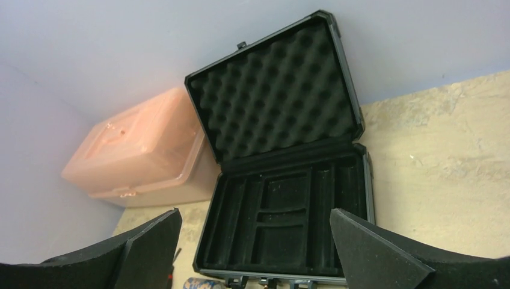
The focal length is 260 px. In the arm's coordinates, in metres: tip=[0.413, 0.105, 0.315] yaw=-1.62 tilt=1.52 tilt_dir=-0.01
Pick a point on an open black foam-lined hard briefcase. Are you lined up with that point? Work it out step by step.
Open black foam-lined hard briefcase: at (282, 180)
Spot straight below the gripper: below the image
Error right in the image ≈ -0.114 m
Error up in the image ≈ 0.246 m
Image right, in the arm's axes = (cos(yaw), sin(yaw)) = (cos(-1.62), sin(-1.62)) = (-0.049, -0.999)
Image up, in the arm's axes = (-sin(yaw), cos(yaw)) = (0.999, -0.049)
Move = error right × image right + error up × image up = -0.114 × (-0.049, -0.999) + 0.246 × (0.999, -0.049) = (0.251, 0.102) m
Target = tip + move = (0.413, 0.105) + (0.251, 0.102) = (0.664, 0.207) m
Length of the move = √(0.251² + 0.102²) = 0.271 m
Lined up (within 0.02 m)? 0.271 ≥ 0.02, so no
